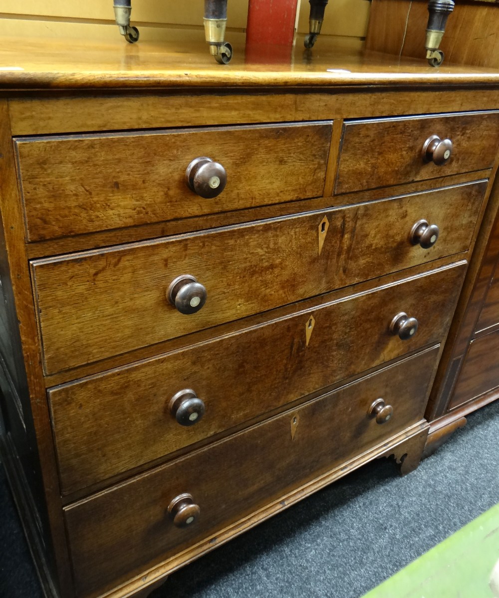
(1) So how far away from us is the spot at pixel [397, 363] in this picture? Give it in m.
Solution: 1.97 metres from the camera.
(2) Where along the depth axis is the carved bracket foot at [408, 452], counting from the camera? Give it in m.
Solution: 2.21 metres.
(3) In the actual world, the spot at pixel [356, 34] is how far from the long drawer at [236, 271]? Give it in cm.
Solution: 101 centimetres
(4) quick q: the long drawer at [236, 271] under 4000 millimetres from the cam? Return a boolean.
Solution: true
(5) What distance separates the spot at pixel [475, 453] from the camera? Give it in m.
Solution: Roughly 2.35 metres.
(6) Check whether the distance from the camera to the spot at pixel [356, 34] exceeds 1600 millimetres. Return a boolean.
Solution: true
